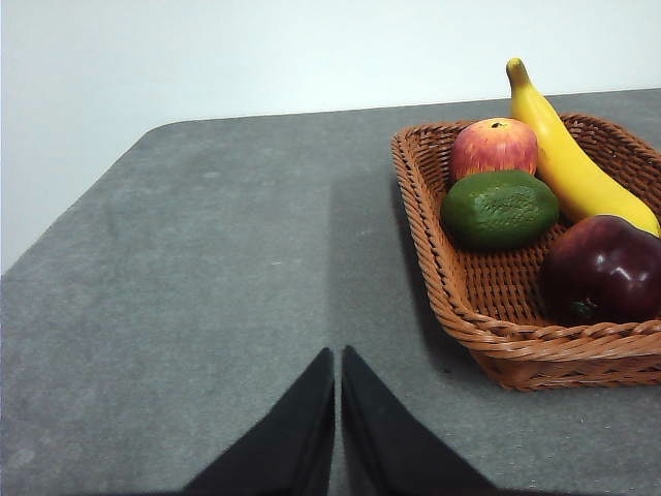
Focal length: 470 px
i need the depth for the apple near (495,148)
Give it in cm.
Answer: 36.2 centimetres
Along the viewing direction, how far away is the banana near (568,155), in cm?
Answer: 37.1 centimetres
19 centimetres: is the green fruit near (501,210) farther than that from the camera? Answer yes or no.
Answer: yes
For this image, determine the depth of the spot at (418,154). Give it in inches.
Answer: 16.7 inches
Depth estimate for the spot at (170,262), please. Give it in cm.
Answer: 38.3 centimetres
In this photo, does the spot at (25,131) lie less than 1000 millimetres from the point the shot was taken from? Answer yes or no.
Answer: yes
